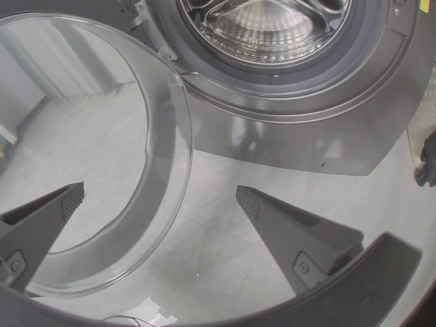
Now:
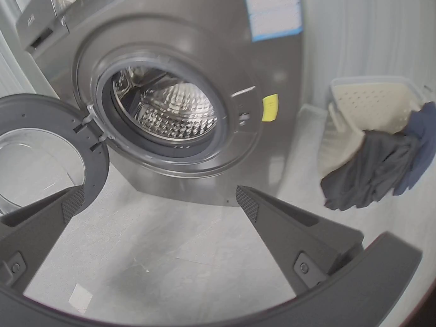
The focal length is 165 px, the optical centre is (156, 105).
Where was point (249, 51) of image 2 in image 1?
out of view
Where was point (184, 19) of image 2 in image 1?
out of view
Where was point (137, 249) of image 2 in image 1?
[191, 224]
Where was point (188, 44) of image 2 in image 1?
out of view
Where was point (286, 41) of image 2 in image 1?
out of view
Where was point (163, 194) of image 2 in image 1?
[230, 152]
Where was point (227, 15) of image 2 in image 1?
out of view
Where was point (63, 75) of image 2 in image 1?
out of view
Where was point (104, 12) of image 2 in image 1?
out of view
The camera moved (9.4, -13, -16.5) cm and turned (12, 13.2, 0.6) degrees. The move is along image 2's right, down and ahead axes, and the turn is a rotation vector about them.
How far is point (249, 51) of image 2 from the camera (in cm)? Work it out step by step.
Match in image 1: out of view, so can't triangulate
Estimated depth: about 21.1 cm
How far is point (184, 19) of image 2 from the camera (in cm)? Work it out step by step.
Match in image 1: out of view, so can't triangulate
Estimated depth: about 21.9 cm
